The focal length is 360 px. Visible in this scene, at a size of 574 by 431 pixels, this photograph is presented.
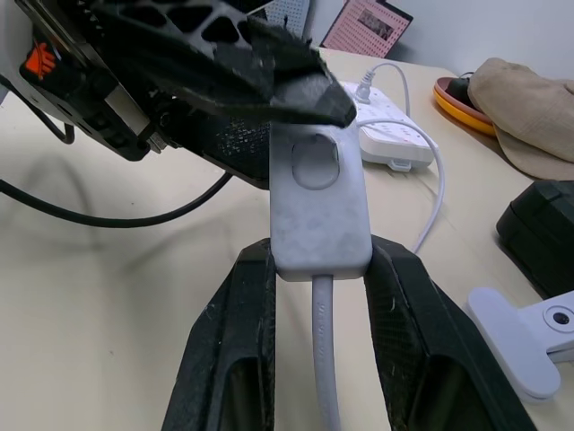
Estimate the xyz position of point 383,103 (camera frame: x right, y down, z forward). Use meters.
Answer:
(0.124, -0.137, 0.434)

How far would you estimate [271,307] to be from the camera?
0.071 metres

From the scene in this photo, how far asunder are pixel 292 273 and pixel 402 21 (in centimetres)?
111.7

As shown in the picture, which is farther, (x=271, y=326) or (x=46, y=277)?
(x=46, y=277)

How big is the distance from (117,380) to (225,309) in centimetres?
12.9

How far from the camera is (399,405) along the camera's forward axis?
6.8 centimetres

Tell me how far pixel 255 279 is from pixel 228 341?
1.6 cm

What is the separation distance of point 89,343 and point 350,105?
0.546ft

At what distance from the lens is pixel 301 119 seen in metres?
0.091

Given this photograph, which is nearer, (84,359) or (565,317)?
(84,359)

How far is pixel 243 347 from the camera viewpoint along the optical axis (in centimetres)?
6.1

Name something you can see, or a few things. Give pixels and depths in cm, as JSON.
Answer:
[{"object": "switch", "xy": [318, 203], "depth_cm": 9.0}]

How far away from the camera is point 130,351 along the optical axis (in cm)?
17.4

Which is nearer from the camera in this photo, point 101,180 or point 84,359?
point 84,359

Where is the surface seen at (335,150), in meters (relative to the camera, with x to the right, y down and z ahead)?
(0.014, -0.017, 0.092)

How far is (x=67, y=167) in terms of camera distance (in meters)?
0.254

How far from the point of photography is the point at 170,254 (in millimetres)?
222

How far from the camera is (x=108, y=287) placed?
19.6 centimetres
